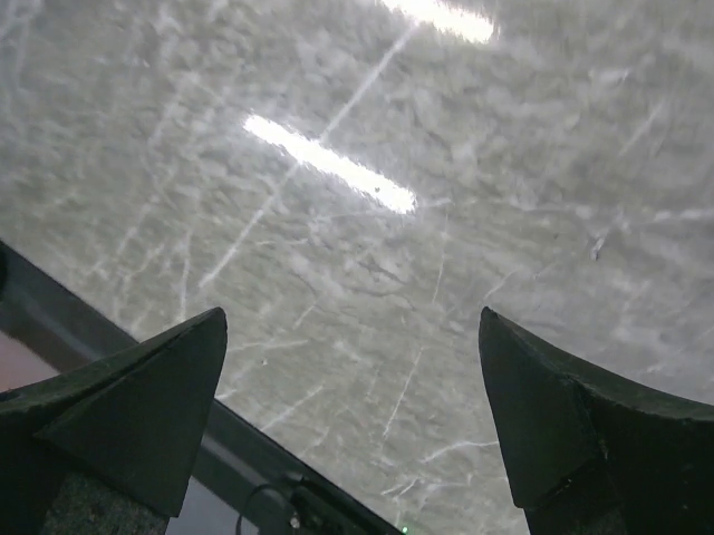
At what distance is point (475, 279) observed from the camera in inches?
10.45

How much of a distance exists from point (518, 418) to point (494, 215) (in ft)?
0.522

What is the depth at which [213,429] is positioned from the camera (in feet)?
1.375

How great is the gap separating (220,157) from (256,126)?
0.134ft

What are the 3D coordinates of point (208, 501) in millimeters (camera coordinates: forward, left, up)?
(457, 166, -248)

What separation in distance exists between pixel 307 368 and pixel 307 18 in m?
0.245

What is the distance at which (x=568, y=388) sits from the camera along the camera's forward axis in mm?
83

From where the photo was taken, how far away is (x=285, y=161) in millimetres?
297

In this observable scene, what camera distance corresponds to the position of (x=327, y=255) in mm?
306

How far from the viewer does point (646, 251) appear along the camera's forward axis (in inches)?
8.81

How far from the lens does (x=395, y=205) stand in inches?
10.75

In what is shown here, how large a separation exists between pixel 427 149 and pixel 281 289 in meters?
0.152

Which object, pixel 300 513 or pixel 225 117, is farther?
pixel 300 513

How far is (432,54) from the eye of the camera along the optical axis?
0.238 metres

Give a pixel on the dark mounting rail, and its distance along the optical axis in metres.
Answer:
[259, 455], 0.402 metres

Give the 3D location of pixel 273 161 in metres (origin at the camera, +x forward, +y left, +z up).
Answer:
(0.300, 0.063, 0.071)

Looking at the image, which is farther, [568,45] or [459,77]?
[459,77]

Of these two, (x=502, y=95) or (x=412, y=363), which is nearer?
(x=502, y=95)
